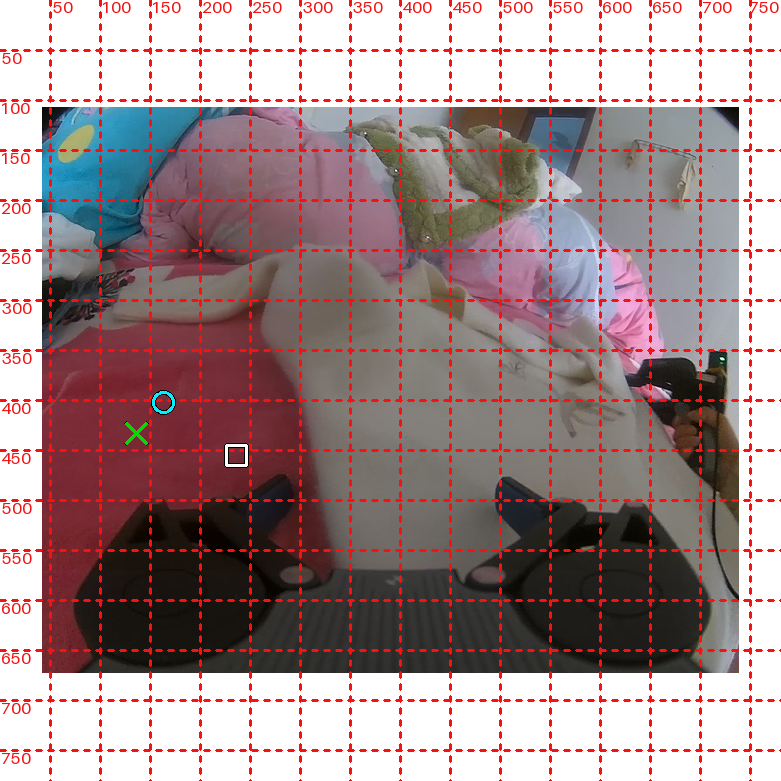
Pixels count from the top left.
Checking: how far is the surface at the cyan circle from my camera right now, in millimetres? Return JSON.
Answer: {"result_mm": 151}
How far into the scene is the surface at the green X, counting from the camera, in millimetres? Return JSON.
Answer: {"result_mm": 127}
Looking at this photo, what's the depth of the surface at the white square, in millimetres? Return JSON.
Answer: {"result_mm": 143}
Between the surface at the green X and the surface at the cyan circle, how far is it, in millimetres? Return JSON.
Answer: {"result_mm": 28}
